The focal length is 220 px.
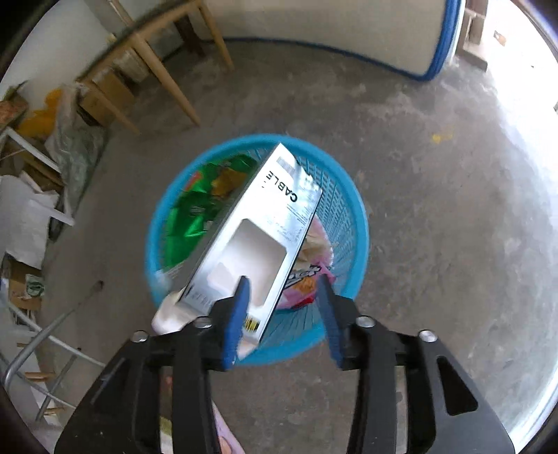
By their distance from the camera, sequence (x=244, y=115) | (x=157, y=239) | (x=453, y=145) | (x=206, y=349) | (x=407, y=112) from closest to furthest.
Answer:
(x=206, y=349), (x=157, y=239), (x=453, y=145), (x=407, y=112), (x=244, y=115)

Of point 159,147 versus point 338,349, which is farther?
point 159,147

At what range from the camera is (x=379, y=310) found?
1.179 ft

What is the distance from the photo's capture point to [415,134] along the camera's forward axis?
45.2 centimetres

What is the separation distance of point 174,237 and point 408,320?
426 millimetres

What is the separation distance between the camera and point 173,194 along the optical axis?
0.258m

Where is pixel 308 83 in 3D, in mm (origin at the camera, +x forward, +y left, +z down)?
(578, -77, -472)

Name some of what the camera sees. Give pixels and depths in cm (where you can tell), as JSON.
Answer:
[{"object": "pink wrapper", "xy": [307, 279]}, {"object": "blue mesh bin", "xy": [345, 217]}, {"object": "silver carton", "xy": [265, 224]}, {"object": "bare concrete floor", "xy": [436, 244], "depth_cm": 36.9}]

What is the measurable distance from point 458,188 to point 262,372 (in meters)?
0.610

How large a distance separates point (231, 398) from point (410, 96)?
0.956 m

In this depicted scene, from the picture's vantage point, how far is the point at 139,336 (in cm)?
6.1

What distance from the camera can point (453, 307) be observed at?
32.3 centimetres

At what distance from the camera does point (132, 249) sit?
1.734 feet

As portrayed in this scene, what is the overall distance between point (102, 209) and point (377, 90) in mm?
1088

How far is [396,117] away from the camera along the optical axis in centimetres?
47.8

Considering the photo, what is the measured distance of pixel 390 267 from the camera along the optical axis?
0.379 meters

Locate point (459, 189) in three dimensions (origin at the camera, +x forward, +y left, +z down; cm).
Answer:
(38.8, -42.5, -9.8)

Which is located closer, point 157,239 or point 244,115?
point 157,239
